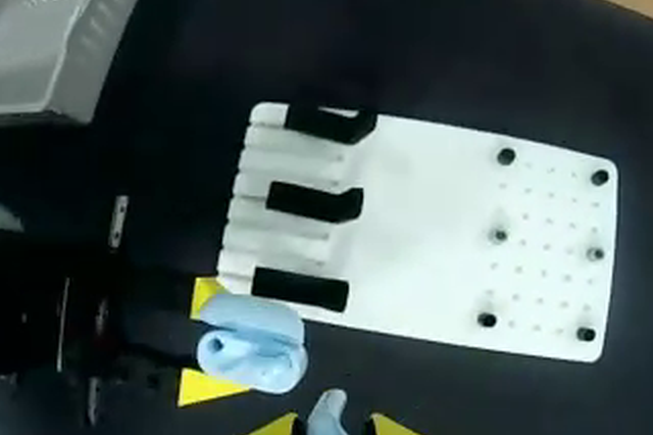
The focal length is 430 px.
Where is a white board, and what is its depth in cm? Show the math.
Pixel: (464, 237)
Edge pixels: (406, 335), (440, 125)
Span in pixels = sqrt((440 - 406)^2 + (335 - 125)^2) = 213 px
Real span ≈ 15.7 cm
Distance = focal length * real span / span in pixels = 430 * 15.7 / 213 = 31.7 cm
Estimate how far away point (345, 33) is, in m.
0.330
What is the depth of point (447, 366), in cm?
29.9
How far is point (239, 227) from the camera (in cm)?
31.6
